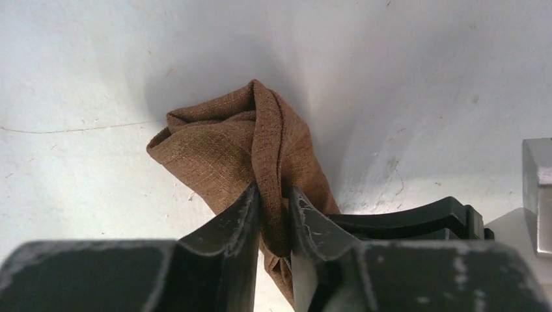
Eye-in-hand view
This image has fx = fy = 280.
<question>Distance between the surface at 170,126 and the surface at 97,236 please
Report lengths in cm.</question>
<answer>11.7 centimetres</answer>
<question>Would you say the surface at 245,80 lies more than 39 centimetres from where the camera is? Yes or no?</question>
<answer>no</answer>
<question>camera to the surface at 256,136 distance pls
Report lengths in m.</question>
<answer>0.140 metres</answer>
